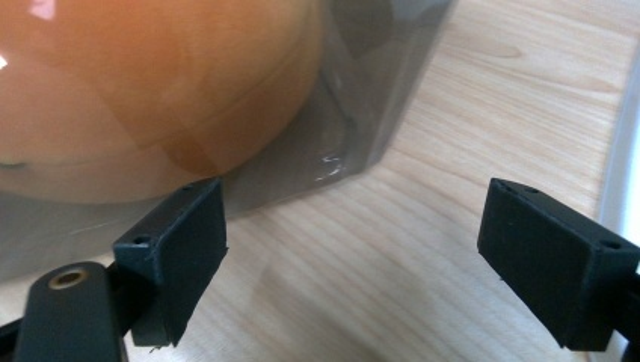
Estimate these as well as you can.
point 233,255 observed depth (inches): 5.0
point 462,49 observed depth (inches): 7.4
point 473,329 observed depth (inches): 4.4
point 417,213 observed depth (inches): 5.3
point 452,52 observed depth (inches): 7.4
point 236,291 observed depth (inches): 4.7
